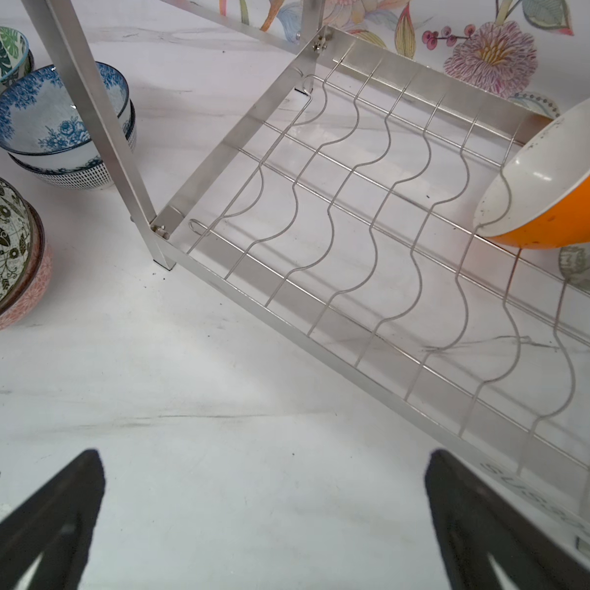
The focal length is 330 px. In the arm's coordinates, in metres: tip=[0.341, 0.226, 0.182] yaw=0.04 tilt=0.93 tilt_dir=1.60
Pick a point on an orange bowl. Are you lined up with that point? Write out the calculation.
Orange bowl: pixel (584, 193)
Spot straight below the gripper: (261, 465)
Gap right in the picture ~ 0.199 m
Gap up in the picture ~ 0.143 m
Picture right, in the arm's axes = (cos(yaw), sin(yaw)) = (cos(0.04), sin(0.04)) = (0.999, 0.040)
Picture up, in the arm's axes = (-sin(yaw), cos(yaw)) = (-0.040, 0.999)
Move = gap right * picture right + gap up * picture up = 0.199 * (0.999, 0.040) + 0.143 * (-0.040, 0.999) = (0.193, 0.151) m
New position = tip + move = (0.341, 0.226) + (0.193, 0.151) = (0.534, 0.377) m
Distance to move = sqrt(0.193**2 + 0.151**2) = 0.245 m
Lined up (within 0.02 m)? 0.245 >= 0.02, so no
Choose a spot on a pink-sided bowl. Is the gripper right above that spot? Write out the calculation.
Pink-sided bowl: pixel (41, 277)
Spot straight below the gripper: (261, 465)
Gap right in the picture ~ -0.167 m
Gap up in the picture ~ 0.115 m
Picture right, in the arm's axes = (cos(yaw), sin(yaw)) = (cos(0.04), sin(0.04)) = (0.999, 0.040)
Picture up, in the arm's axes = (-sin(yaw), cos(yaw)) = (-0.040, 0.999)
Move = gap right * picture right + gap up * picture up = -0.167 * (0.999, 0.040) + 0.115 * (-0.040, 0.999) = (-0.171, 0.108) m
New position = tip + move = (0.341, 0.226) + (-0.171, 0.108) = (0.170, 0.334) m
Distance to move = sqrt((-0.171)**2 + 0.108**2) = 0.202 m
Lined up (within 0.02 m)? 0.202 >= 0.02, so no
